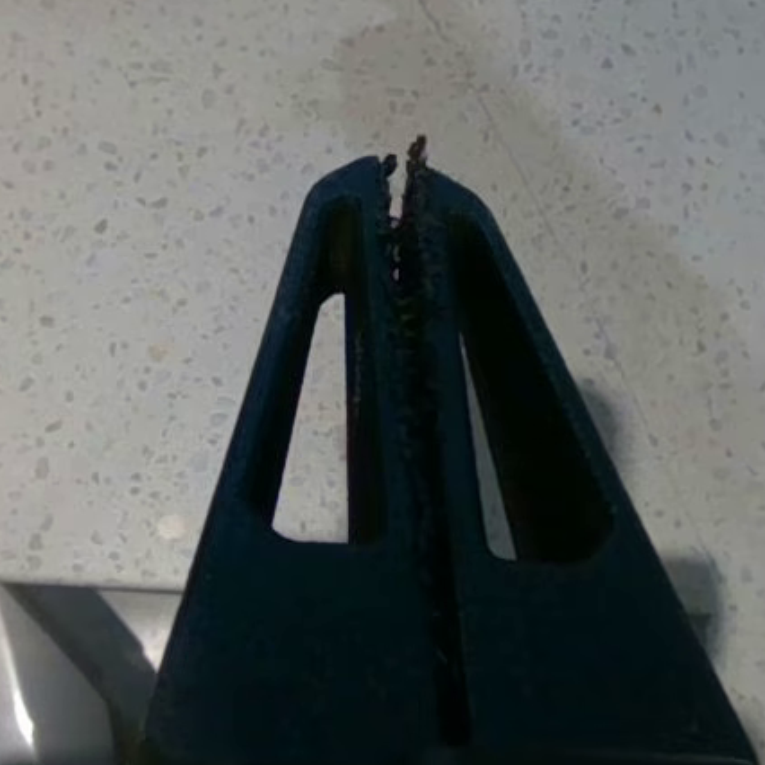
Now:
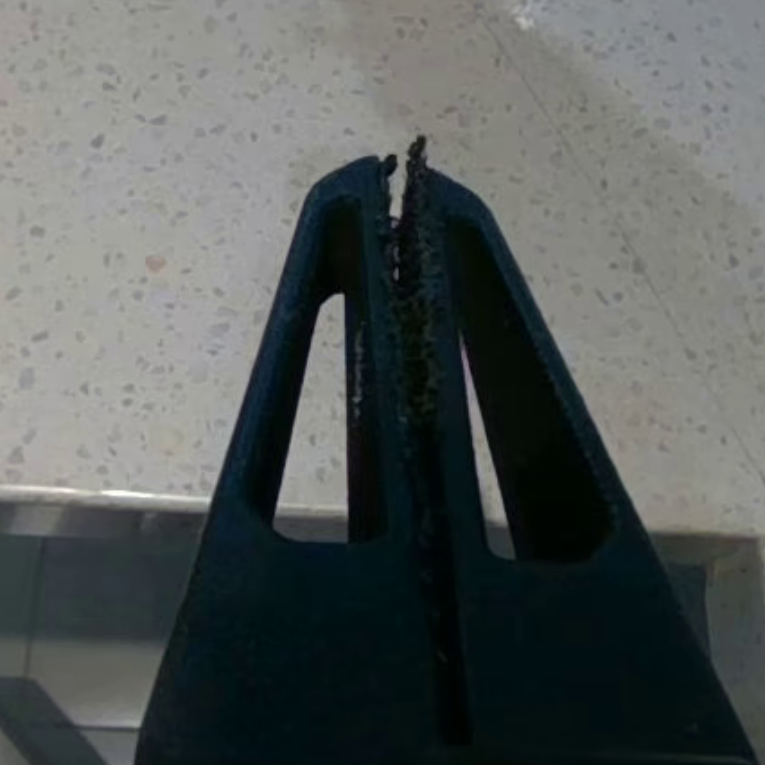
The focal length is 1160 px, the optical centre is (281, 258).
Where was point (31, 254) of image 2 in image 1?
[41, 342]
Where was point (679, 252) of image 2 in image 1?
[650, 337]
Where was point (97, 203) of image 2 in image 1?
[102, 290]
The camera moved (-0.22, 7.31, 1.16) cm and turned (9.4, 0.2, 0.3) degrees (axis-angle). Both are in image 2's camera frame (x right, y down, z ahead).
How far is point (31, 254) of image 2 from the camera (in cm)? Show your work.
Match in image 1: (41, 342)
Lens distortion: small
Without the rotation = (41, 342) rotated by (-9.4, -0.2, -0.3) degrees = (31, 539)
Parallax in y = 539 - 254 = 285 px
Pixels from centre = 539 - 258 = 281 px
Depth = (focal length * move down - pixels from centre * move ahead) / parallax = (1160 * 7.31 - 281 * 1.16) / 285 = (8479.6 - 325.96) / 285 = 8153.64 / 285 = 28.6 cm
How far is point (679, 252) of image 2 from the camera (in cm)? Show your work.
Match in image 1: (650, 337)
Lens distortion: small
Without the rotation = (650, 337) rotated by (-9.4, -0.2, -0.3) degrees = (656, 530)
Parallax in y = 530 - 252 = 278 px
Pixels from centre = 530 - 258 = 272 px
Depth = (focal length * move down - pixels from centre * move ahead) / parallax = (1160 * 7.31 - 272 * 1.16) / 278 = (8479.6 - 315.52) / 278 = 8164.08 / 278 = 29.4 cm
